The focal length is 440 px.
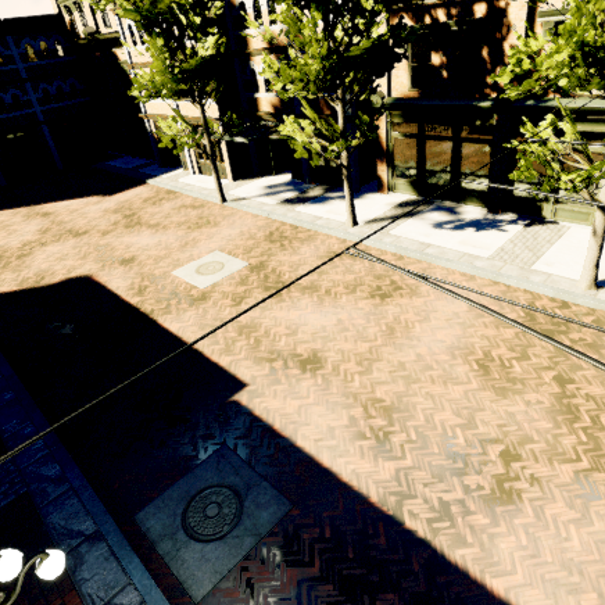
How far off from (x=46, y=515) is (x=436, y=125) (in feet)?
55.0

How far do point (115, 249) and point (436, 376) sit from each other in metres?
14.3

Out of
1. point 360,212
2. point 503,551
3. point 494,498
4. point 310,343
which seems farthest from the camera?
point 360,212

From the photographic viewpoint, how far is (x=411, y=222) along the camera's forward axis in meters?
16.7

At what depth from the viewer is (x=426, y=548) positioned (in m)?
7.02

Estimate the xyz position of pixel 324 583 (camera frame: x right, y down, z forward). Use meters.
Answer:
(0.31, 4.15, 6.78)

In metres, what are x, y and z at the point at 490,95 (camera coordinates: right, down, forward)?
(6.38, -7.07, 14.92)

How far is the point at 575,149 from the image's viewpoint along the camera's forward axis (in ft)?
45.5

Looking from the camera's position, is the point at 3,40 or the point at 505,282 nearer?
the point at 505,282

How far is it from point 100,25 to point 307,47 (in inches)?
881

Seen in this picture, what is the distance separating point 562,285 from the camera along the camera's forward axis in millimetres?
12167

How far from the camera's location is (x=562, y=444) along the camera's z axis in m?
8.25

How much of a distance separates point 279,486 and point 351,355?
3800mm

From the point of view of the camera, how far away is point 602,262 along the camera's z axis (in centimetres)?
1284

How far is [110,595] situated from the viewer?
6830 millimetres

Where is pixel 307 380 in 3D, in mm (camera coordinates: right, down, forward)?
(107, 1805, 10426)

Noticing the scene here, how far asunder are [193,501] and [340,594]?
3000mm

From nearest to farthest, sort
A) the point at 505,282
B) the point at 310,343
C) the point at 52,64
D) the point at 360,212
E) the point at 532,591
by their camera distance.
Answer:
the point at 532,591, the point at 310,343, the point at 505,282, the point at 360,212, the point at 52,64

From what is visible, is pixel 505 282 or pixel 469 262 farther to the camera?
pixel 469 262

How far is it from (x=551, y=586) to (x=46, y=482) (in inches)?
345

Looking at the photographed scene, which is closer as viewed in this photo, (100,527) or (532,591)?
(532,591)

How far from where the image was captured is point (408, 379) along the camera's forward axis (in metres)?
10.1

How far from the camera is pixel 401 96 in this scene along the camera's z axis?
17187 millimetres
